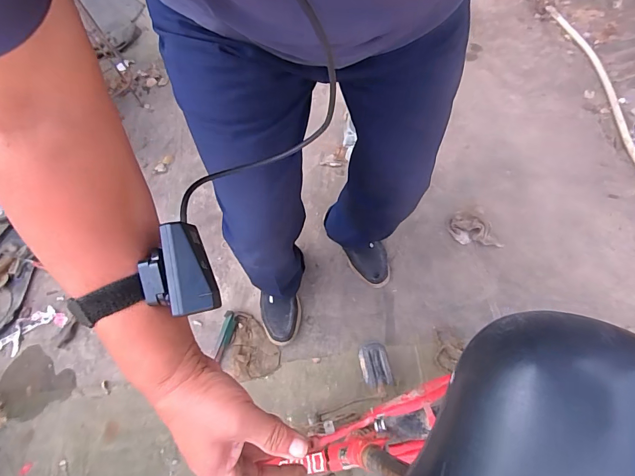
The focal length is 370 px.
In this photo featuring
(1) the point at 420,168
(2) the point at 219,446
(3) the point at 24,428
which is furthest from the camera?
(3) the point at 24,428

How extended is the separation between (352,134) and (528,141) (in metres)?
0.569

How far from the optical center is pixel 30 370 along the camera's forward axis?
0.936 meters

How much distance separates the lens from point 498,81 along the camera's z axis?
1276 mm

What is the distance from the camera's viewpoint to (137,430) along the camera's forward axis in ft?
2.934

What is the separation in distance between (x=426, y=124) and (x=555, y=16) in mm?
1300

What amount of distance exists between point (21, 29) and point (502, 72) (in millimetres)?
1430

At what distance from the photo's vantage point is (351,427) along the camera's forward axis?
2.320 feet

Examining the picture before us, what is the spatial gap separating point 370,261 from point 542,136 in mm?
737

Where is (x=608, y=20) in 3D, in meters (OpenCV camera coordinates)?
(1.057, -0.789, 1.349)

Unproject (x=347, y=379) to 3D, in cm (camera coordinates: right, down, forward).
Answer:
(7.1, 34.1, 89.1)

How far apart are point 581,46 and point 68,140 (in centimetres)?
168.0

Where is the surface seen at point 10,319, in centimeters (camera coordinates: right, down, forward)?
(-83.5, 22.3, 101.0)

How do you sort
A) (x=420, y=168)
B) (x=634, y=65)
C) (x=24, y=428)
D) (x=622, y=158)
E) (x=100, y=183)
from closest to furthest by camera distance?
(x=100, y=183) → (x=420, y=168) → (x=24, y=428) → (x=622, y=158) → (x=634, y=65)

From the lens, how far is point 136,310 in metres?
0.266

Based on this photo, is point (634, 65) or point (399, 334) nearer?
point (399, 334)

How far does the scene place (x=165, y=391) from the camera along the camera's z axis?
27.7 centimetres

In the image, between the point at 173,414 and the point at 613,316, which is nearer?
the point at 173,414

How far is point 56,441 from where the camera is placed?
0.859 metres

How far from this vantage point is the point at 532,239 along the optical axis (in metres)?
1.033

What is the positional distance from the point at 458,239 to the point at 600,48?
93.2 centimetres

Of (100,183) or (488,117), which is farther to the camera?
(488,117)

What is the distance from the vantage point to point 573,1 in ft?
4.609
